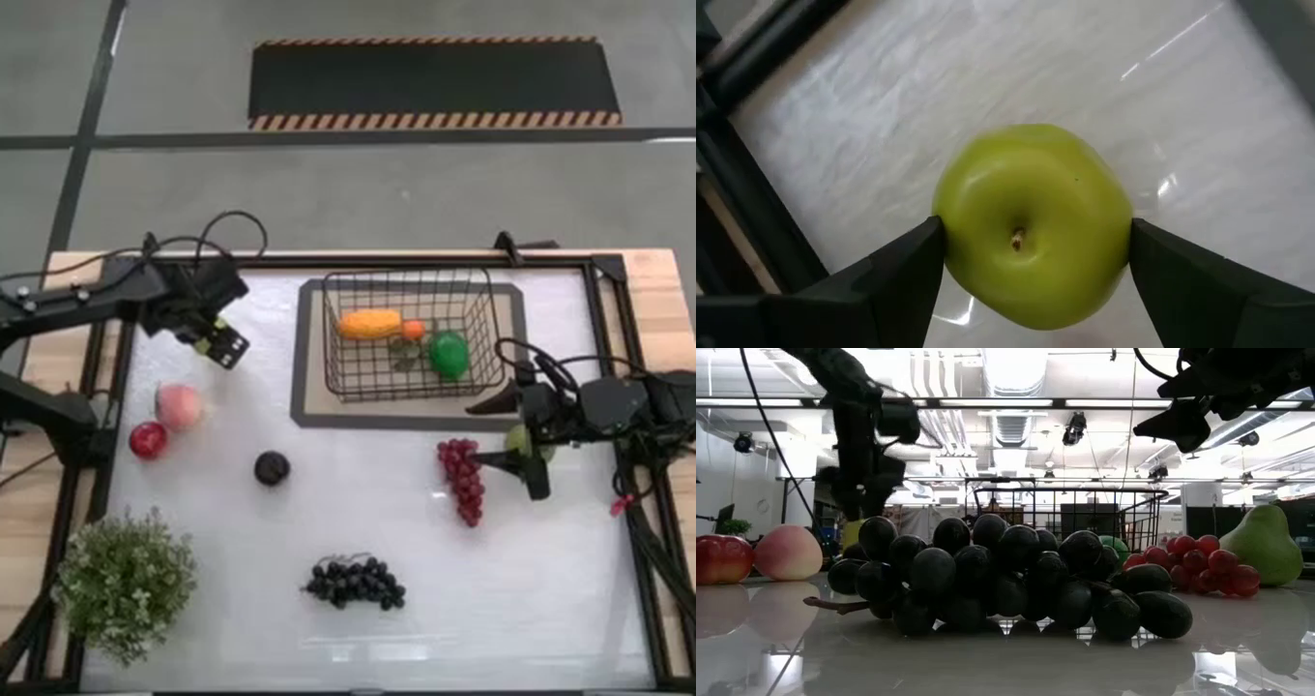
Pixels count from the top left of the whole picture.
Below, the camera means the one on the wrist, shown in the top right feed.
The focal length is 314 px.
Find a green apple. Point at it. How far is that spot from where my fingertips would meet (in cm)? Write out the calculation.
Where the fingertips would meet: pixel (1037, 231), depth ≈ 11.0 cm
Green apple: pixel (1032, 224), depth ≈ 10.5 cm
Ahead = object depth - fingertip depth = 10.5 - 11.0 = -0.5 cm
Right of the fingertips ≈ -0.2 cm
Down from the fingertips ≈ -0.3 cm
Straight-line distance = √(ahead² + right² + down²) = √((-0.5)² + (-0.2)² + (-0.3)²) = 0.6 cm
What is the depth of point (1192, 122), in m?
0.18
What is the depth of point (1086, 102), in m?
0.19
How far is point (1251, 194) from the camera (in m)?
0.18
